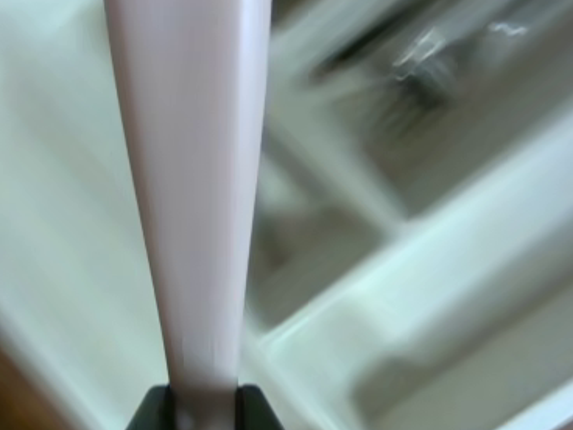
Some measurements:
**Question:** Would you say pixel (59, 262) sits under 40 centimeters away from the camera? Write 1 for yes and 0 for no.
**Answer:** 1

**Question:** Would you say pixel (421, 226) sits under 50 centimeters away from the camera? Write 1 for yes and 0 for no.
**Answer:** 1

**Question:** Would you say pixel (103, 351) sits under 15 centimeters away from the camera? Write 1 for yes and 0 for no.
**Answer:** 0

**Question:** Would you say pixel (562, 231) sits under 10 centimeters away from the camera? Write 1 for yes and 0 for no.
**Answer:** 0

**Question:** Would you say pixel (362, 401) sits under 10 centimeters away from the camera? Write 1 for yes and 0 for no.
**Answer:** 0

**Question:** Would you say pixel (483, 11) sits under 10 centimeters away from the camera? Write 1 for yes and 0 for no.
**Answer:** 0

